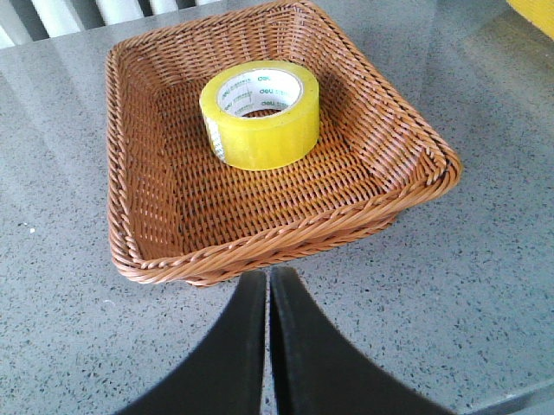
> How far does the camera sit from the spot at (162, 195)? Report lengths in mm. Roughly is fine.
355 millimeters
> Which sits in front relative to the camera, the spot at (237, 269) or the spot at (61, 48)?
the spot at (237, 269)
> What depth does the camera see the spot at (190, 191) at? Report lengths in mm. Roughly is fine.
374 millimeters
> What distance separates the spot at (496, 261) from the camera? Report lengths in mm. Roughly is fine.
308 millimeters
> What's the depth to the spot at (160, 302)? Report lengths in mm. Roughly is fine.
313 millimeters
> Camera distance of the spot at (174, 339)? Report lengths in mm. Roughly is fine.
293 millimeters
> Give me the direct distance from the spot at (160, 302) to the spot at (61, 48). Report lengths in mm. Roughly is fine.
473 millimeters
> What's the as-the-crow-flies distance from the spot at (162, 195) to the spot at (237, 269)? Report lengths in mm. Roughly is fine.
96 millimeters
